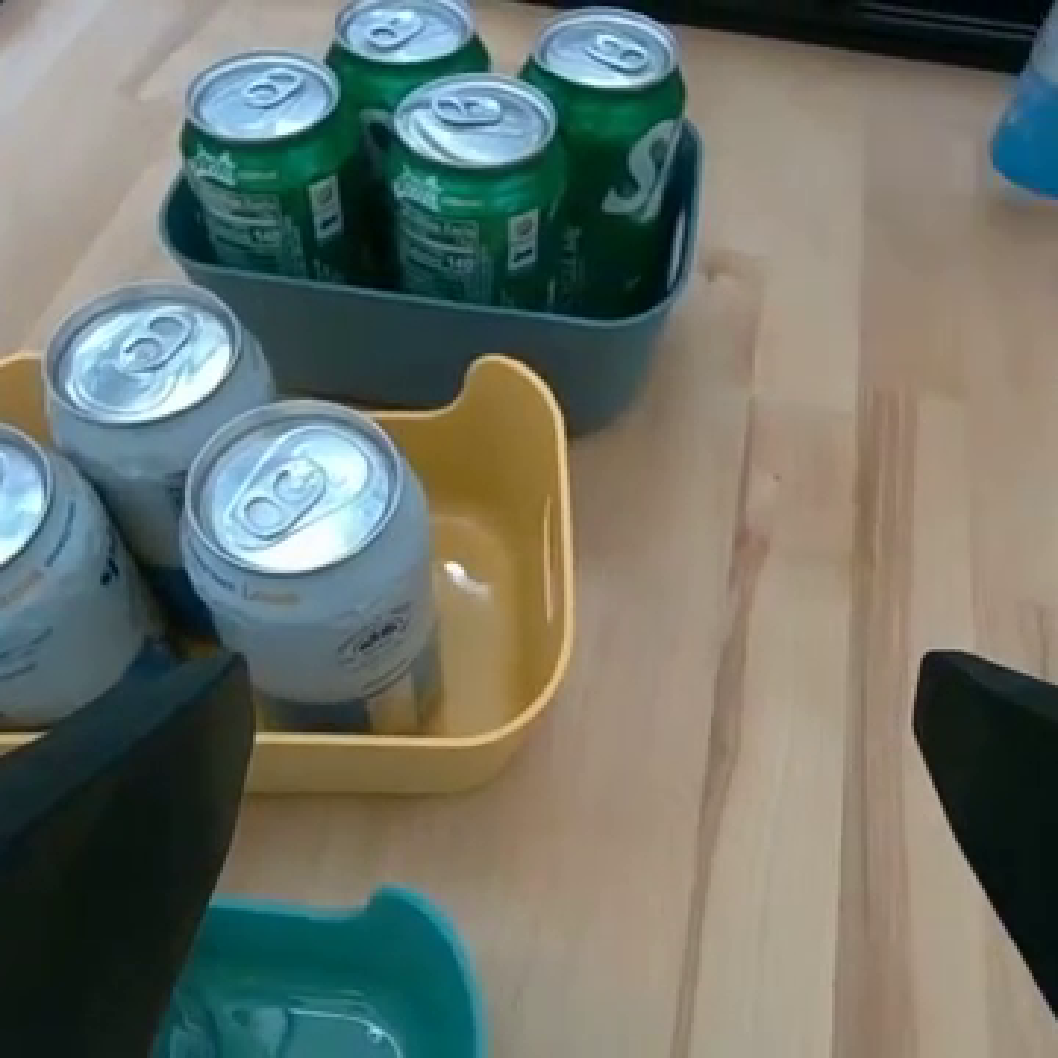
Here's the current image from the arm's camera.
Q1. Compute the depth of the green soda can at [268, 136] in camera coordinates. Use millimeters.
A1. 321 mm

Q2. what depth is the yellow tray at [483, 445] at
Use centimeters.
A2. 34.9 cm

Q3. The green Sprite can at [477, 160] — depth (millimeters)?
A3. 316 mm

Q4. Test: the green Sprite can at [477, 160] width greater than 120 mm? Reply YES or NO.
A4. NO

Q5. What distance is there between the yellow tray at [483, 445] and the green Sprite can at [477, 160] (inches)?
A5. 3.8 in

